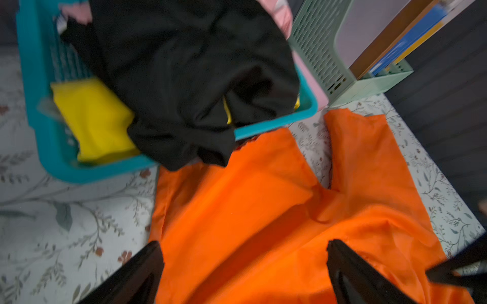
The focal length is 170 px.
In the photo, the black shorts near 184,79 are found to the left of the gripper.
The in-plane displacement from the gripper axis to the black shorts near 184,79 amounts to 0.06 meters left and 0.07 meters up.
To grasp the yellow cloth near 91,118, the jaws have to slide left.
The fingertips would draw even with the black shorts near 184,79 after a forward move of 0.11 meters.
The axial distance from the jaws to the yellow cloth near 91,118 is 0.09 meters.
